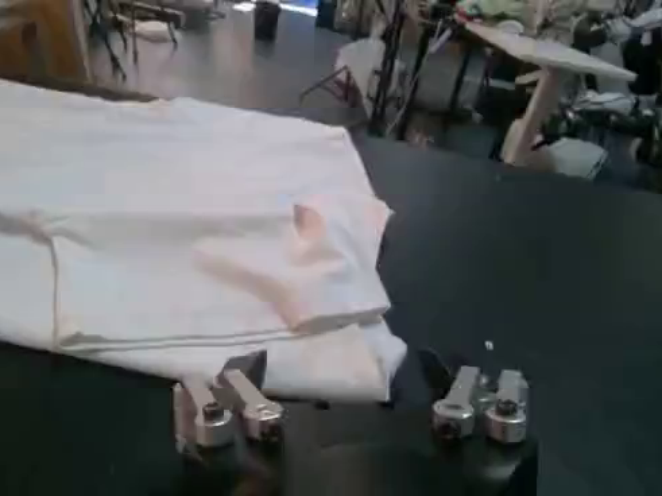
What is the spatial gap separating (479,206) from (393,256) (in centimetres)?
14.7

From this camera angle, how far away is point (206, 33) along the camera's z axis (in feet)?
14.98

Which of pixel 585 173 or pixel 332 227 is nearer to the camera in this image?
pixel 332 227

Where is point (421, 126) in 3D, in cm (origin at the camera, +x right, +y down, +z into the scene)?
(63.9, -86.2, 318.0)

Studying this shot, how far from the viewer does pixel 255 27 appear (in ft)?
15.86

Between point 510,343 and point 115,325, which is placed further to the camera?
point 510,343

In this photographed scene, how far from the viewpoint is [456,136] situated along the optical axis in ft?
10.17

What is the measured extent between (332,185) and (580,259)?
0.23 meters

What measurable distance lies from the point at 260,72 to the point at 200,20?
6.260 ft

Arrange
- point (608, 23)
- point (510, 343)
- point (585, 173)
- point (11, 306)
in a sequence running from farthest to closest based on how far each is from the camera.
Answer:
point (585, 173)
point (608, 23)
point (510, 343)
point (11, 306)

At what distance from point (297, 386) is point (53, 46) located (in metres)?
1.18

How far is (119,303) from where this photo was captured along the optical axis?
25.2 cm

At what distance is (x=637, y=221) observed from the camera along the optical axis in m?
0.47

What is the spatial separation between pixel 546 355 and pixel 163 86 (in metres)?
3.21

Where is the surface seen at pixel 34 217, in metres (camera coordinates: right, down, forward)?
(-0.204, -0.021, 0.302)

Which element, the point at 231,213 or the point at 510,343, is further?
the point at 231,213

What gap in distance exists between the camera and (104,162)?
38.8 centimetres

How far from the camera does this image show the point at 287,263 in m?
0.30

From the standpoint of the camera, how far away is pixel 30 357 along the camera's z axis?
0.21 m

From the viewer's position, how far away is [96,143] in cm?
41.7

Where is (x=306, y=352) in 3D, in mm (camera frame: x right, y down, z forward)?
(-13, 57, 242)

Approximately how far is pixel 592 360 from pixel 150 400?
263mm

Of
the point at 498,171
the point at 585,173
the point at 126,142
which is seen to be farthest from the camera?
the point at 585,173
